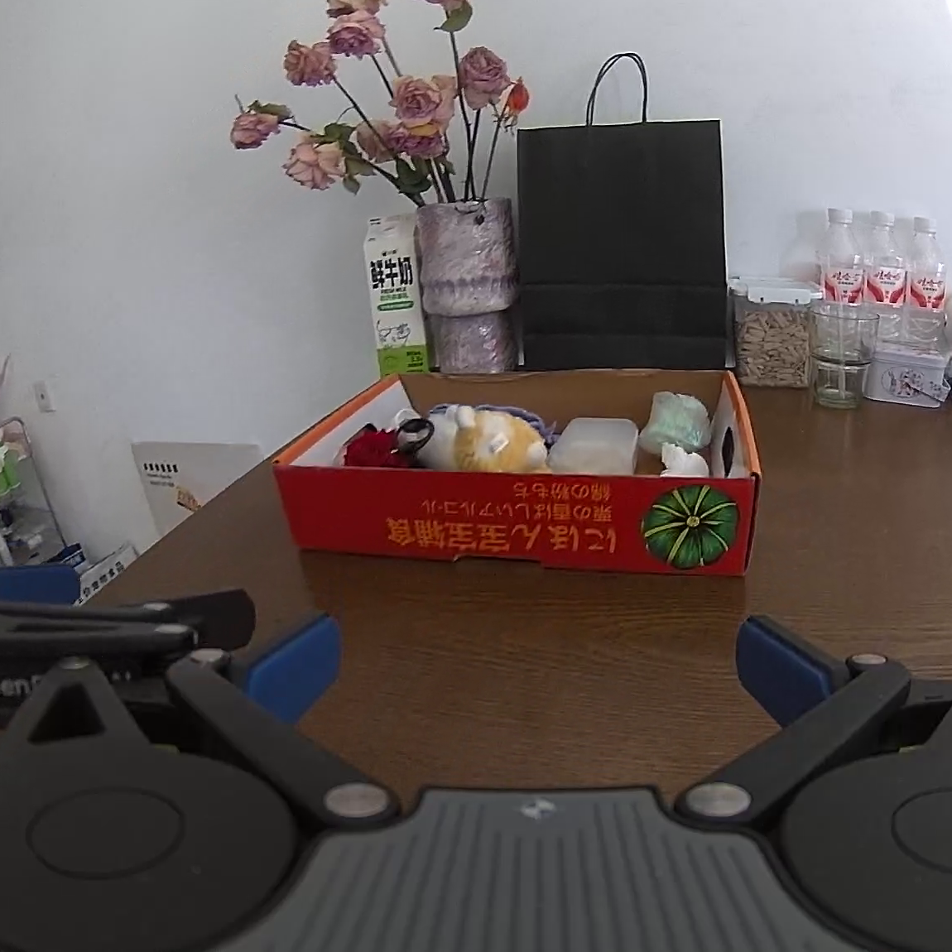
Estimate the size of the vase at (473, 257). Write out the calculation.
Actual size ~ 12.6 cm
Edge pixels: (420, 262), (516, 254)
Apparent size = sqrt((516 - 420)**2 + (262 - 254)**2) = 96 px
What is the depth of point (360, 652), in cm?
33.9
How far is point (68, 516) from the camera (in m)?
1.436
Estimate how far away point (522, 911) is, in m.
0.042
